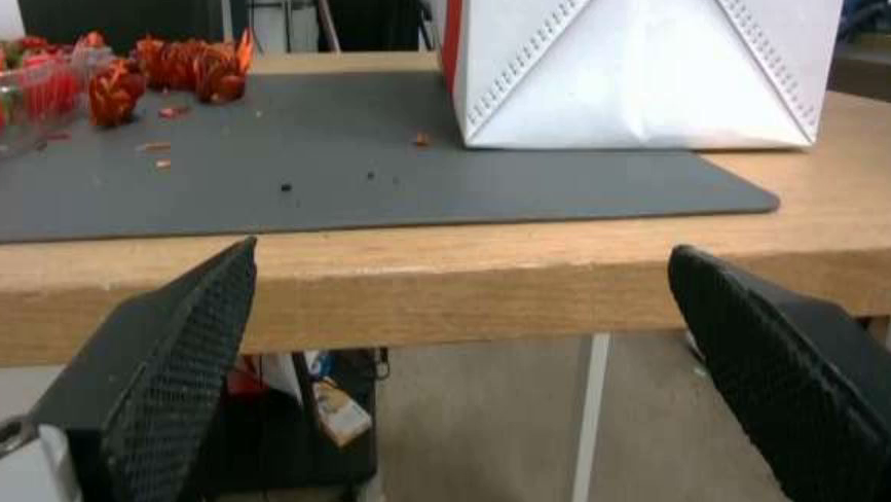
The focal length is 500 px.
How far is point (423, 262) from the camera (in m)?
0.162
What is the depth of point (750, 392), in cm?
9.2
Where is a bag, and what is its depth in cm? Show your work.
Position in the image: (644, 16)
Endpoints: (462, 5), (841, 5)
Size in the image = 841 - 462 = 379 px
Physical size ≈ 20.0 cm
Distance from the camera = focal length × physical size / size in the image = 500 × 20.0 / 379 = 26.4 cm
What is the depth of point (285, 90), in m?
0.460
